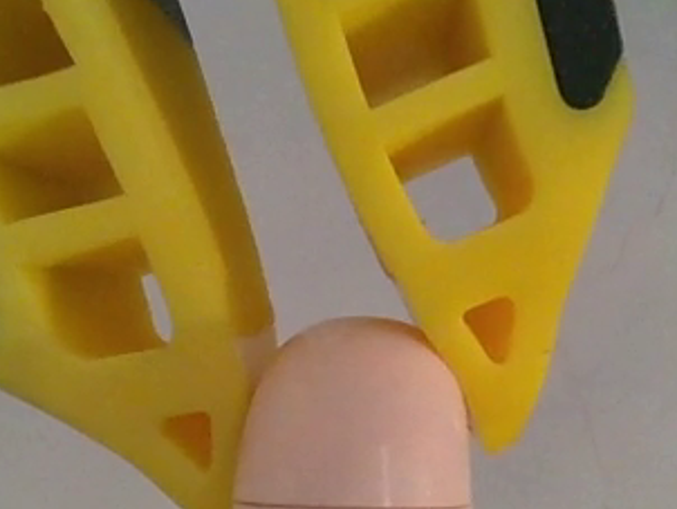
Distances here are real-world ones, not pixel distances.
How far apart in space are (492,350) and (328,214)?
0.973 ft

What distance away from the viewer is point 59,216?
7.3 centimetres

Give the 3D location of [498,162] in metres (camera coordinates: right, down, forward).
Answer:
(0.015, -0.008, 0.084)

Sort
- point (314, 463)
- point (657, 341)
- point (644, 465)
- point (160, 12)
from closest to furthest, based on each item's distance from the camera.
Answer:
point (314, 463), point (160, 12), point (644, 465), point (657, 341)

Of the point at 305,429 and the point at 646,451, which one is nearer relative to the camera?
the point at 305,429

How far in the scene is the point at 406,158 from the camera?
0.081m

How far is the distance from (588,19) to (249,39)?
38.4 cm

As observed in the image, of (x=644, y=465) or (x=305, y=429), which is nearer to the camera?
(x=305, y=429)

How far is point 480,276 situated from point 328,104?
0.020 m

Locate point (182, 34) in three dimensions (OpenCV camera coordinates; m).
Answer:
(-0.018, -0.026, 0.109)

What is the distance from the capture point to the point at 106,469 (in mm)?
332

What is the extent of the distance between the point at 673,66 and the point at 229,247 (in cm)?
34.7

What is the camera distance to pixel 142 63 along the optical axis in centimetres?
7.5

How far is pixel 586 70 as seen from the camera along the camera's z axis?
0.072 meters

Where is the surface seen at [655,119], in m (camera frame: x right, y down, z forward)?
(0.132, -0.055, 0.370)

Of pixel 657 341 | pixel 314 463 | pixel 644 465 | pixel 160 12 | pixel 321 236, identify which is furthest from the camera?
pixel 321 236

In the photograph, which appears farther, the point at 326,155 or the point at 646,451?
the point at 326,155

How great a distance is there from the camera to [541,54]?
72 millimetres

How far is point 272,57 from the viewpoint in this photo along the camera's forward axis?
431mm

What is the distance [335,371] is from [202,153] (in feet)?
0.088

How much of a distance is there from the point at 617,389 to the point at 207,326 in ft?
0.863

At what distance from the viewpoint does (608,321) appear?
12.83 inches

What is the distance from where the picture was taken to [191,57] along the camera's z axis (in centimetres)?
10.7
